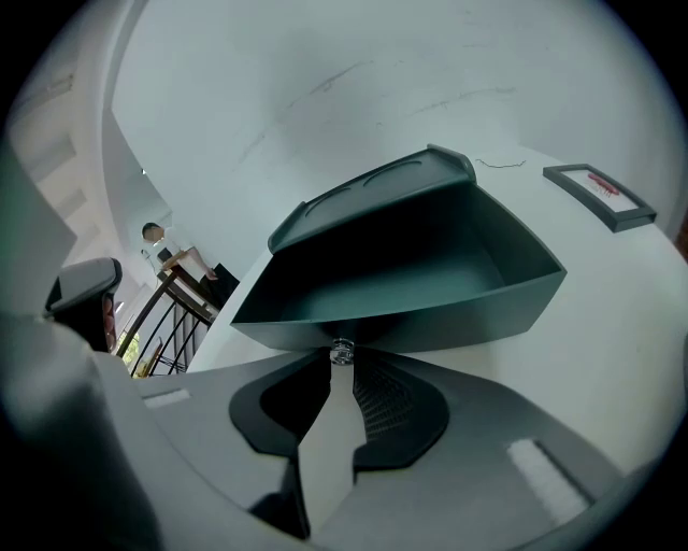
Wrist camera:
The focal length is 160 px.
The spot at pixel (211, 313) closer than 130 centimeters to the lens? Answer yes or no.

no

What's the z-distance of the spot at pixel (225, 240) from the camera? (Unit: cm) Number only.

70.1

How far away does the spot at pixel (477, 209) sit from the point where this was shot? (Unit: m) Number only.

0.112

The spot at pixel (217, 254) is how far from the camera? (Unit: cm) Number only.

80.3

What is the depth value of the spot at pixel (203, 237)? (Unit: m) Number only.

0.722

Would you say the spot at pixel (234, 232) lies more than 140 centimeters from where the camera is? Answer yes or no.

no

